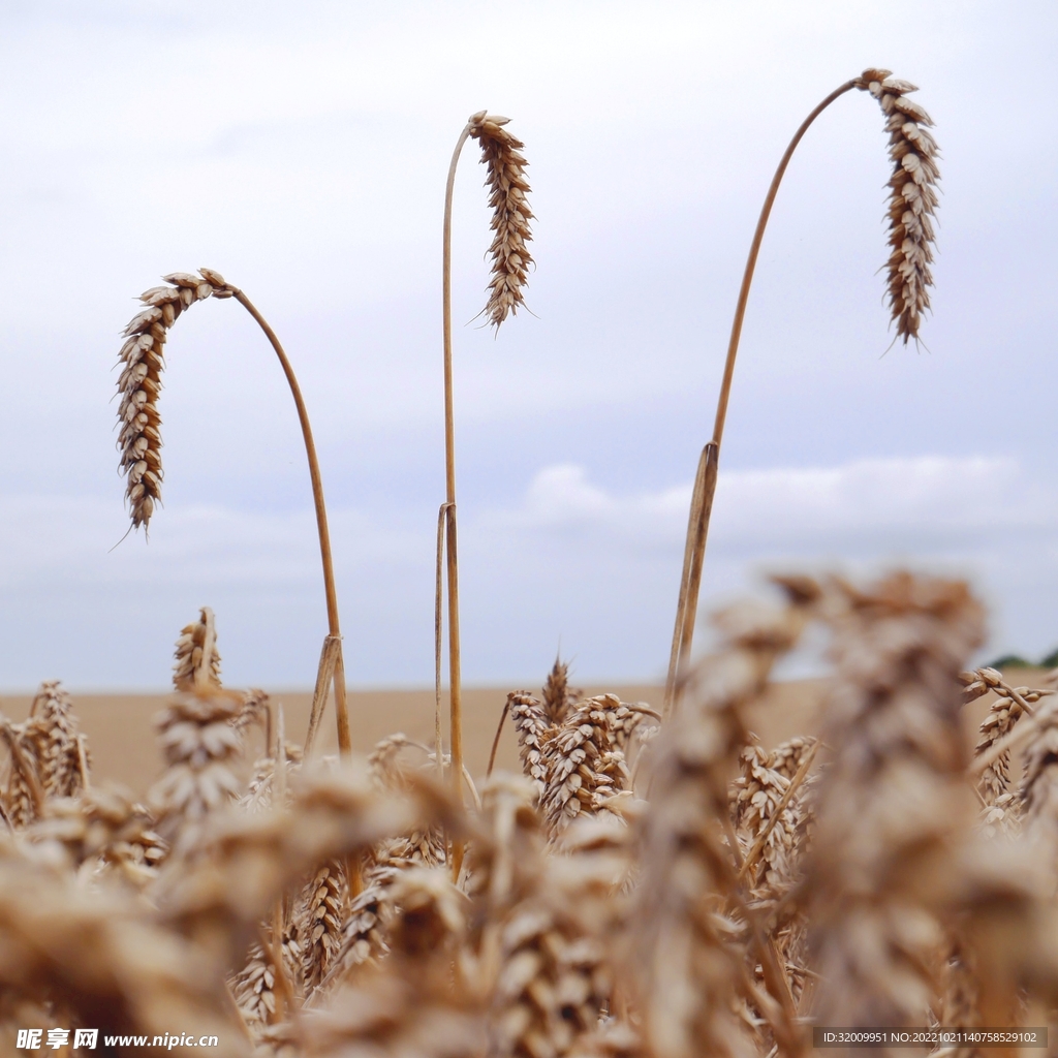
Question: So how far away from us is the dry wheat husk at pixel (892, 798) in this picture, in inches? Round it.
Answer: Approx. 12 in

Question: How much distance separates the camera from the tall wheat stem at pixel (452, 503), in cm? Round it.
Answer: Approx. 62 cm

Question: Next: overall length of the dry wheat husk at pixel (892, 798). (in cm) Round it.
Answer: Approx. 9 cm

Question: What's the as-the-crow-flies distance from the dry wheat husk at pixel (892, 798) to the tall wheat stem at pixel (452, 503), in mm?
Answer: Approx. 336 mm

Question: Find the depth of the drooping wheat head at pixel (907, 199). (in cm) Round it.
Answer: Approx. 57 cm

